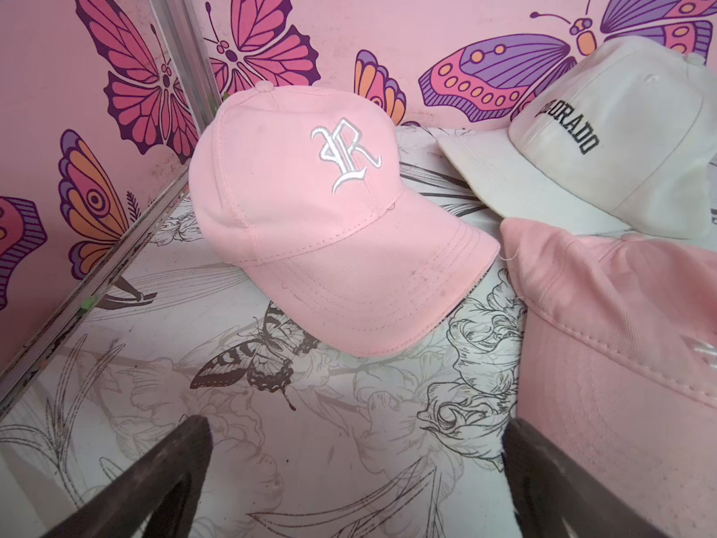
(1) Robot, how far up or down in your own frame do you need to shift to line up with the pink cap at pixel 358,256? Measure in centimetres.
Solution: Up by 0.3 cm.
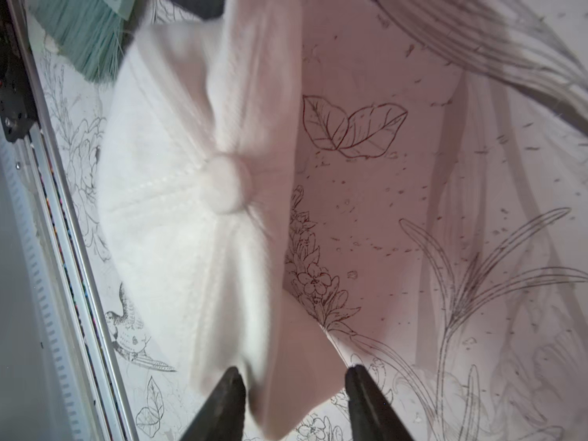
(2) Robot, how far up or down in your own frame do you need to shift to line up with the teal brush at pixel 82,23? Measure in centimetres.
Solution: Up by 13.7 cm.
